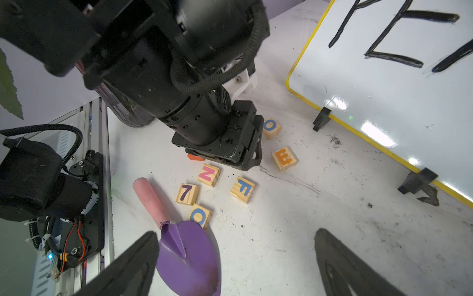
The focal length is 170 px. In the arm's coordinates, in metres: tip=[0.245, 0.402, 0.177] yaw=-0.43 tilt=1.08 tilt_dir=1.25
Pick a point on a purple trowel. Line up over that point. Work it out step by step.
Purple trowel: at (189, 259)
Going straight down, the gripper lands at: (256, 256)
Gap right in the image ≈ -0.087 m
Gap up in the image ≈ -0.004 m
Image right, in the arm's axes = (cos(yaw), sin(yaw)) = (cos(-0.43), sin(-0.43)) = (0.909, -0.417)
Image up, in the arm's axes = (-sin(yaw), cos(yaw)) = (0.417, 0.909)
Move = gap right * image right + gap up * image up = -0.087 * (0.909, -0.417) + (-0.004) * (0.417, 0.909) = (-0.081, 0.033) m
Goal = tip + move = (0.245, 0.402) + (-0.081, 0.033) = (0.164, 0.435) m
Length of the move = sqrt((-0.081)^2 + 0.033^2) = 0.087 m
Lined up already (within 0.02 m)? 0.087 >= 0.02, so no
